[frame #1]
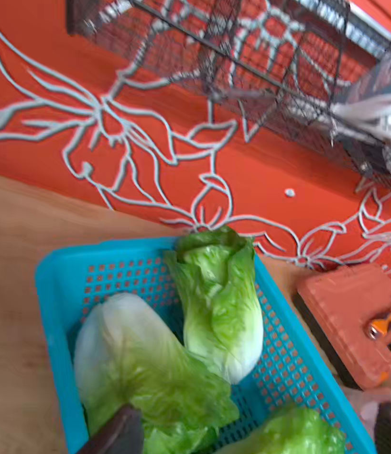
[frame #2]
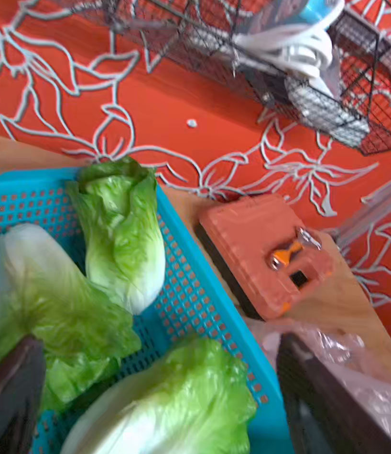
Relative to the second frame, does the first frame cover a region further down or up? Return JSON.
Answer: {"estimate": "up"}
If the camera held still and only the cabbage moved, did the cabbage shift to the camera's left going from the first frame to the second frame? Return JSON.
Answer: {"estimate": "yes"}
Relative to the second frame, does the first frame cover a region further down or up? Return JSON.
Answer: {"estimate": "up"}
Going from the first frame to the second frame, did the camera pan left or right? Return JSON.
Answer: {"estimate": "right"}
